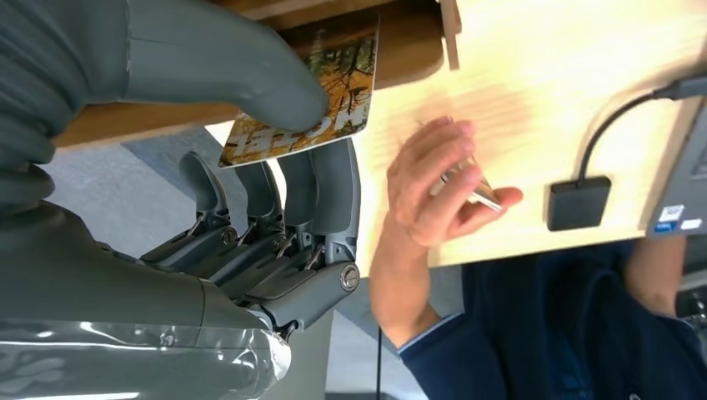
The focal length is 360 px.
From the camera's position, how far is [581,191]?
0.434m

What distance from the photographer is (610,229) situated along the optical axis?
0.505 m

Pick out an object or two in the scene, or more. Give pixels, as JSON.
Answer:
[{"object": "card", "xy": [348, 90]}]

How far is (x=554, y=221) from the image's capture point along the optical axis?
0.477 meters
